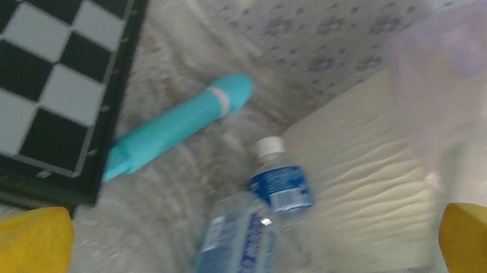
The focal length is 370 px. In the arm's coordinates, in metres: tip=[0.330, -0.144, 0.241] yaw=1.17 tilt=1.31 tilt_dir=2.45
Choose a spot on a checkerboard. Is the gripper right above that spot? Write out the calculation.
Checkerboard: at (30, 50)
Where the gripper would land: below the image
Offset right in the image ≈ -0.051 m
Offset up in the image ≈ 0.164 m
Image right, in the arm's axes = (cos(yaw), sin(yaw)) = (cos(1.17), sin(1.17)) = (0.390, 0.921)
Image up, in the arm's axes = (-sin(yaw), cos(yaw)) = (-0.921, 0.390)
Move = offset right · image right + offset up · image up = -0.051 · (0.390, 0.921) + 0.164 · (-0.921, 0.390) = (-0.171, 0.017) m
New position = tip + move = (0.330, -0.144) + (-0.171, 0.017) = (0.159, -0.127) m
Length of the move = √((-0.171)² + 0.017²) = 0.172 m
Lined up (within 0.02 m)? 0.172 ≥ 0.02, so no
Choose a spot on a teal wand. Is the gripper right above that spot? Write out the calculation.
Teal wand: at (180, 130)
Where the gripper would land: below the image
Offset right in the image ≈ 0.093 m
Offset up in the image ≈ 0.168 m
Image right, in the arm's axes = (cos(yaw), sin(yaw)) = (cos(1.17), sin(1.17)) = (0.390, 0.921)
Image up, in the arm's axes = (-sin(yaw), cos(yaw)) = (-0.921, 0.390)
Move = offset right · image right + offset up · image up = 0.093 · (0.390, 0.921) + 0.168 · (-0.921, 0.390) = (-0.118, 0.151) m
New position = tip + move = (0.330, -0.144) + (-0.118, 0.151) = (0.212, 0.007) m
Length of the move = √((-0.118)² + 0.151²) = 0.192 m
Lined up (within 0.02 m)? 0.192 ≥ 0.02, so no
